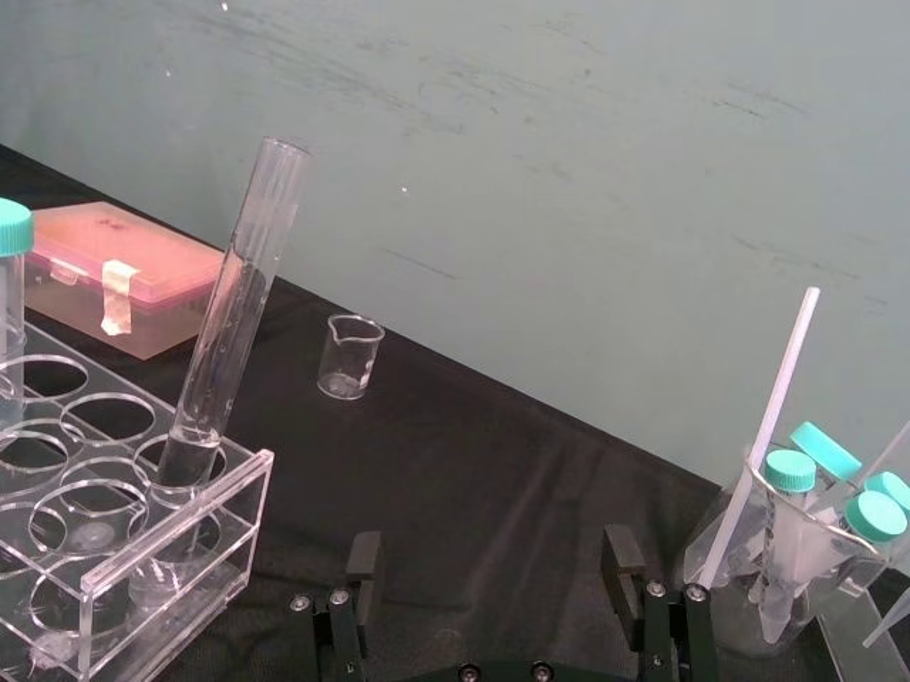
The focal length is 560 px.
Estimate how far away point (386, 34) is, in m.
0.696
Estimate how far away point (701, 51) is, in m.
0.596
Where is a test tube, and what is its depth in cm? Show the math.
Location: (279, 174)
Endpoints: (177, 486), (290, 144)
Span in the image = sqrt((290 - 177)^2 + (486 - 144)^2) = 360 px
Actual span ≈ 12.8 cm
Distance from the camera = focal length * actual span / span in the image = 560 * 12.8 / 360 = 19.9 cm
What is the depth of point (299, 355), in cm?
42.2
